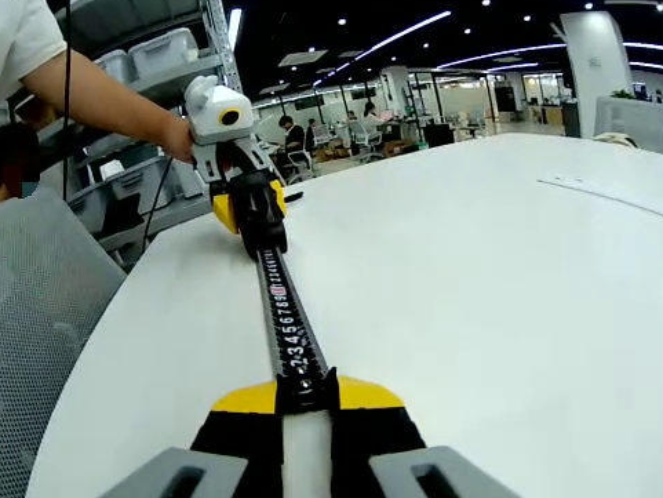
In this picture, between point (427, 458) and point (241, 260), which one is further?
point (241, 260)

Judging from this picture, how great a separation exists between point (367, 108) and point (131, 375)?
613.7cm

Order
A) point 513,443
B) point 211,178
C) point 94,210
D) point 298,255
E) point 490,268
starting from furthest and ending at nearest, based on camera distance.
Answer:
point 94,210, point 211,178, point 298,255, point 490,268, point 513,443

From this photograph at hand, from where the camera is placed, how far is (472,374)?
114 millimetres

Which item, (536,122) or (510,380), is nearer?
(510,380)

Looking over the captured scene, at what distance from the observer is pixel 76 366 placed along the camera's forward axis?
16.0cm

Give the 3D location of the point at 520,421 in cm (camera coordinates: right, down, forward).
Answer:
(7.7, 6.9, 8.3)

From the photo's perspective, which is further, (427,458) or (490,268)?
(490,268)

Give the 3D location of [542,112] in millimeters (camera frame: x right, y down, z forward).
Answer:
(4466, -2774, 4394)

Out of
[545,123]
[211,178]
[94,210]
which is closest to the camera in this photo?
[211,178]

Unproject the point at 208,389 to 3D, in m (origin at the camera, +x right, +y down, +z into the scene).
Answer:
(-0.066, 0.078, 0.137)

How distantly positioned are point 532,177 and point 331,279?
0.354 metres

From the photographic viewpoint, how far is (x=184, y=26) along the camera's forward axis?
1200mm

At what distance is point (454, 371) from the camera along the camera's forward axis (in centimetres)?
11.9

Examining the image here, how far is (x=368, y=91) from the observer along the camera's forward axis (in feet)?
18.072

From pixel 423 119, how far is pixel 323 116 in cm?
204.7

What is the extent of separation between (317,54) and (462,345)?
6181mm

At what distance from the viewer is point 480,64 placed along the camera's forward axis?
194.11 inches

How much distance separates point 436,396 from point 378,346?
45 millimetres

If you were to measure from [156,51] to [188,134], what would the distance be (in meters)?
1.024

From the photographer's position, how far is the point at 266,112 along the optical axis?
17.808 feet

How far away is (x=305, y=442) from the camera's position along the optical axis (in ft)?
0.335

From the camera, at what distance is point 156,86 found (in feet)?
2.709
